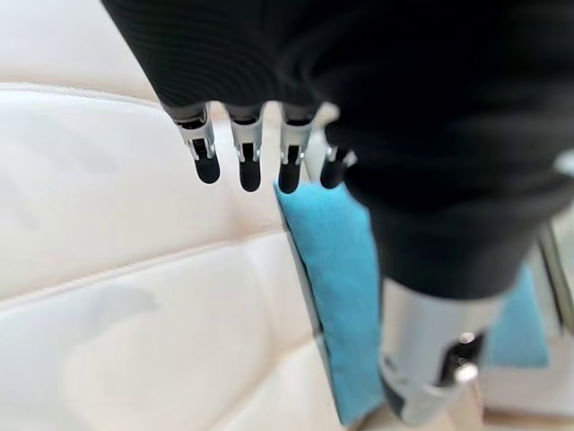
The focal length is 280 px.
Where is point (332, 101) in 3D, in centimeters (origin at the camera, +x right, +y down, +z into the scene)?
(0.8, -2.8, 6.0)

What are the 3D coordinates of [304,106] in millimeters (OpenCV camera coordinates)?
(4, -40, 90)

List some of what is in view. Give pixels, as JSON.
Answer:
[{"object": "blue cushion", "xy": [336, 279]}]

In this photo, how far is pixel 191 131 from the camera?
147 millimetres

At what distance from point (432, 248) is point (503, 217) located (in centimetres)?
1.4

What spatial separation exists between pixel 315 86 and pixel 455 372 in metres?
0.096

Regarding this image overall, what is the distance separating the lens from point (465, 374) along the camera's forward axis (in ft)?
0.302

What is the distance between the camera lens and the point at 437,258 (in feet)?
0.216

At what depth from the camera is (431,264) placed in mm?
68

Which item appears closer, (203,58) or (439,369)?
(203,58)

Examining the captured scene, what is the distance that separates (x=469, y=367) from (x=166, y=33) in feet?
0.406

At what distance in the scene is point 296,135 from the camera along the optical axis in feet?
0.509

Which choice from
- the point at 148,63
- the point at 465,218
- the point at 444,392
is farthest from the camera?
the point at 444,392

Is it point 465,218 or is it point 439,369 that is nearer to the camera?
point 465,218

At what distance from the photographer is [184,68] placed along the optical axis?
75mm

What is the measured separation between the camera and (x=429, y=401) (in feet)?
0.342

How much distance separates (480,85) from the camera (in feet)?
0.132

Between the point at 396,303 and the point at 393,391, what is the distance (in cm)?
5.2
